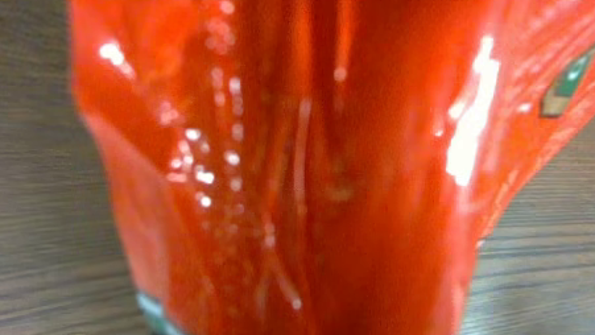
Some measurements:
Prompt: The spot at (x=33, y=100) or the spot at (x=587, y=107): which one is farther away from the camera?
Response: spot at (x=587, y=107)

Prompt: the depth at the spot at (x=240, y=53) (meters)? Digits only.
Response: 0.173

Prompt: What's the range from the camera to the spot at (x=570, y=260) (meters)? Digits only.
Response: 0.255

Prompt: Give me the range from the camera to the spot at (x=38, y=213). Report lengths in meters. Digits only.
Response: 0.156

